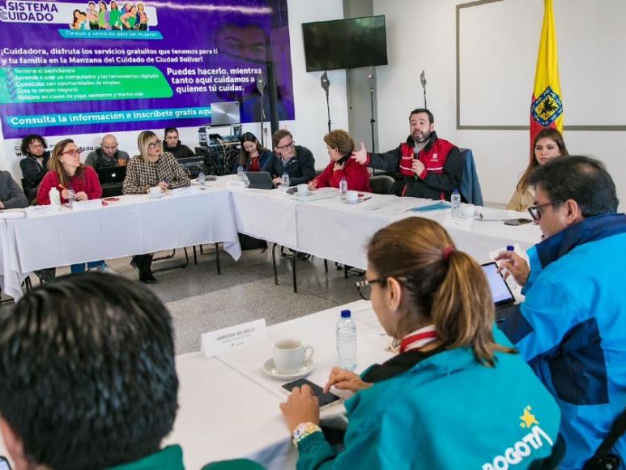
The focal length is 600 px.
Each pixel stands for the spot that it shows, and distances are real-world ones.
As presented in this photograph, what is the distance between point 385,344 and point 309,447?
0.59 metres

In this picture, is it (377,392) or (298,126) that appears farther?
(298,126)

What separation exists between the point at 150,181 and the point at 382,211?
2.32 m

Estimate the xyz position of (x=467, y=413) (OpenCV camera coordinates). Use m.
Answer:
(0.25, 0.29, 0.98)

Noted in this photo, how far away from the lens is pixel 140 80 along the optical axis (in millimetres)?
6919

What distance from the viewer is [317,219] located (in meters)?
4.02

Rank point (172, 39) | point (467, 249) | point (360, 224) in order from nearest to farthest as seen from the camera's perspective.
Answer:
point (467, 249), point (360, 224), point (172, 39)

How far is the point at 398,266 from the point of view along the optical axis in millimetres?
1116

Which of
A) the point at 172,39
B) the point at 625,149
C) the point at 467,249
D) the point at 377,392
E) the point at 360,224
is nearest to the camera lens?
the point at 377,392

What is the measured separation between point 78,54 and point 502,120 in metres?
4.72

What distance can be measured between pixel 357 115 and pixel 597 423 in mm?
7404

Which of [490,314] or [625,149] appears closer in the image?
[490,314]

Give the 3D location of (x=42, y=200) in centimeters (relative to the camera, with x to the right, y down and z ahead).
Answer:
(-207, -26, 455)

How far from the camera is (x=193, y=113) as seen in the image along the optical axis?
7.32 metres

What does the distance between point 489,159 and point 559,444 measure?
20.5 feet

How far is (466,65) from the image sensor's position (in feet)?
23.1

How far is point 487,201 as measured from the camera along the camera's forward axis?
715cm

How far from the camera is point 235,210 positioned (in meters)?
4.89

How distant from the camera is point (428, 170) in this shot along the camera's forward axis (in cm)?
424

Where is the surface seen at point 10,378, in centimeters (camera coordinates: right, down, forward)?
(-31, 15, 61)

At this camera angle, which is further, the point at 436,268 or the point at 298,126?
the point at 298,126

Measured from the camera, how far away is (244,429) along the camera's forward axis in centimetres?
132

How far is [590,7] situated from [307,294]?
3.99m
